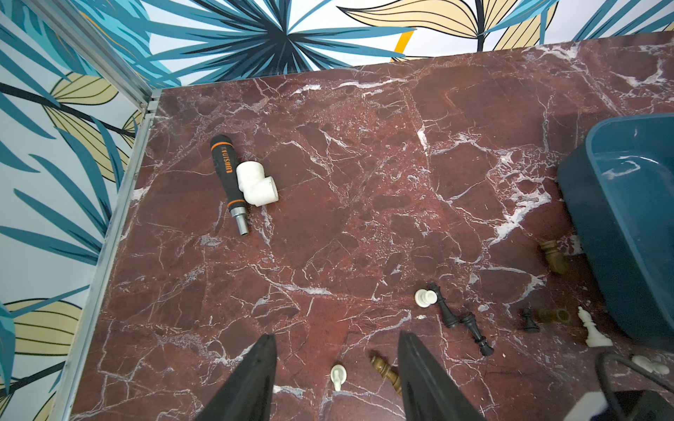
Grasp planning: width of the white pipe elbow at pixel x=258, y=187?
About 48 mm.
please estimate depth for the black pawn at pixel x=469, y=322
About 264 mm.
Range to the white pipe elbow at pixel x=258, y=187?
About 323 mm.
